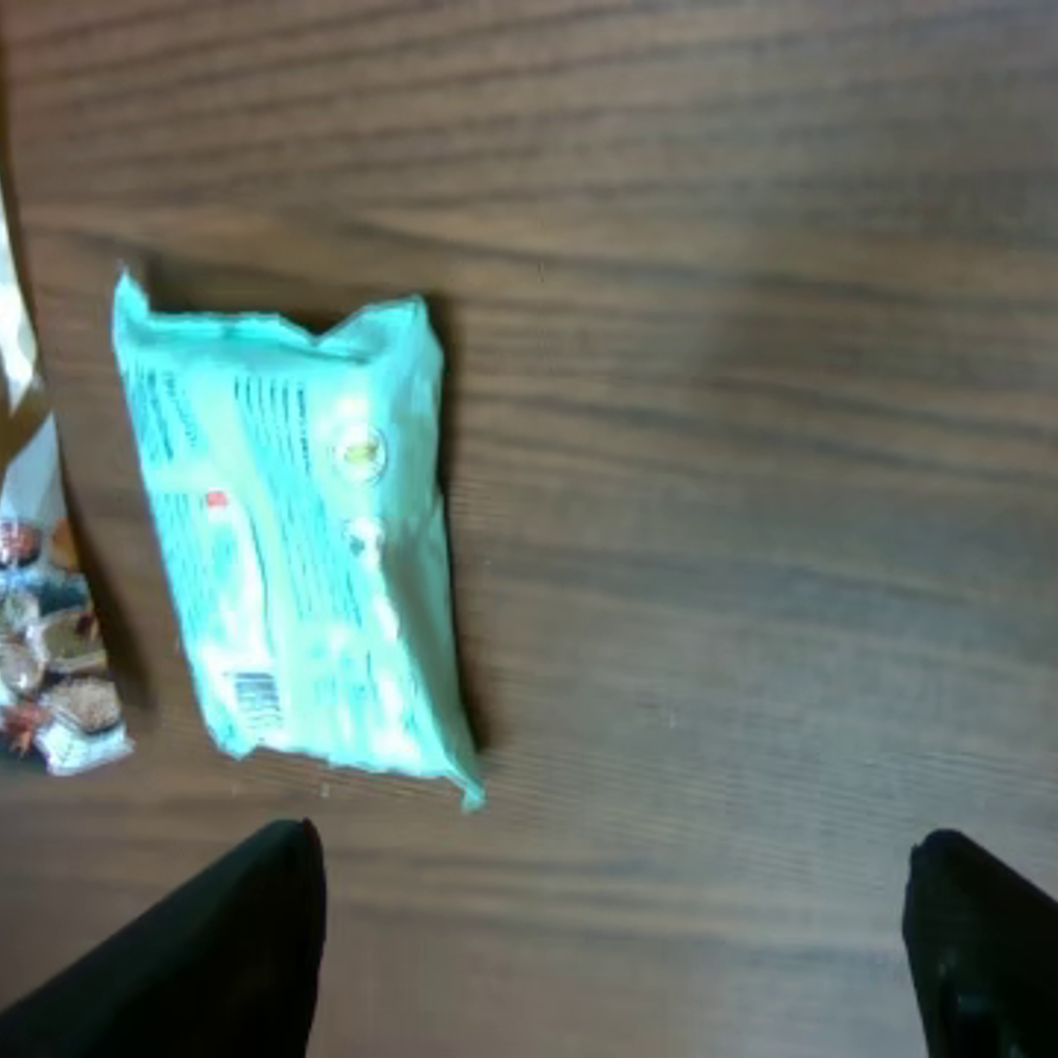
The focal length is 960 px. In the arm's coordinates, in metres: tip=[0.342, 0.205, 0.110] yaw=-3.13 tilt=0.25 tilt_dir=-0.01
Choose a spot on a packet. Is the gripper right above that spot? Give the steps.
Packet: at (283, 415)
Going straight down, the gripper lands at: (769, 469)
Gap right in the picture ≈ -0.096 m
Gap up in the picture ≈ 0.012 m
Picture right, in the arm's axes = (cos(yaw), sin(yaw)) = (cos(-3.13), sin(-3.13)) = (-1.000, -0.012)
Picture up, in the arm's axes = (-sin(yaw), cos(yaw)) = (0.012, -1.000)
Move = gap right × picture right + gap up × picture up = -0.096 × (-1.000, -0.012) + 0.012 × (0.012, -1.000) = (0.096, -0.011) m
Target = tip + move = (0.342, 0.205) + (0.096, -0.011) = (0.438, 0.194) m
Distance to move = √(0.096² + (-0.011)²) = 0.097 m
Lined up (within 0.02 m)? 0.097 ≥ 0.02, so no
